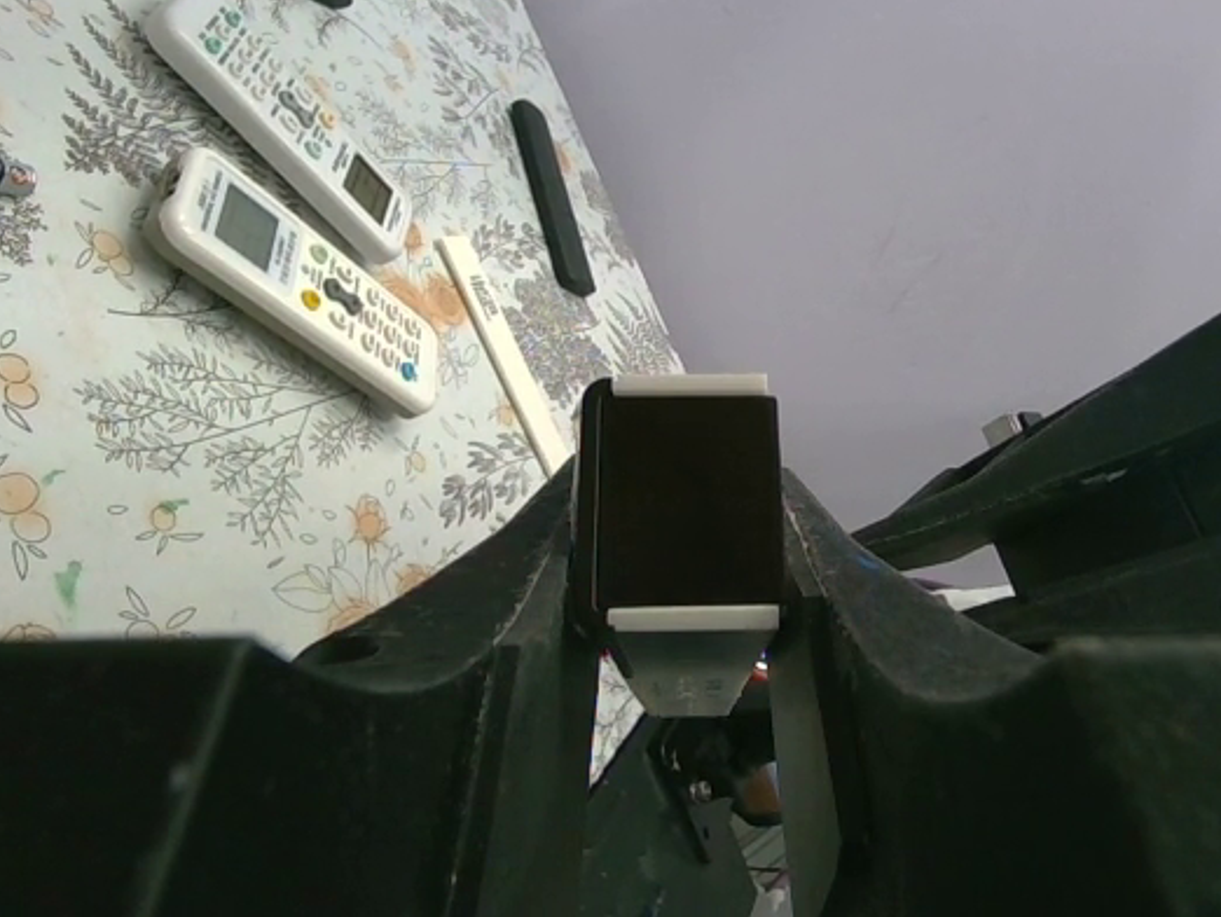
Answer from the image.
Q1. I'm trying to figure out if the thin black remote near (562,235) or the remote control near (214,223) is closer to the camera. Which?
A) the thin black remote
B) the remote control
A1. B) the remote control

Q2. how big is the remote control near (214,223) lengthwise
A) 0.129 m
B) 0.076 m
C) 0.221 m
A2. A) 0.129 m

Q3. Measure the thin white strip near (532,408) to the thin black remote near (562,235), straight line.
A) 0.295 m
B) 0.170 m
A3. B) 0.170 m

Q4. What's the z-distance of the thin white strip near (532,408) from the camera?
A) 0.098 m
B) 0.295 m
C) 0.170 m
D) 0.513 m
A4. D) 0.513 m

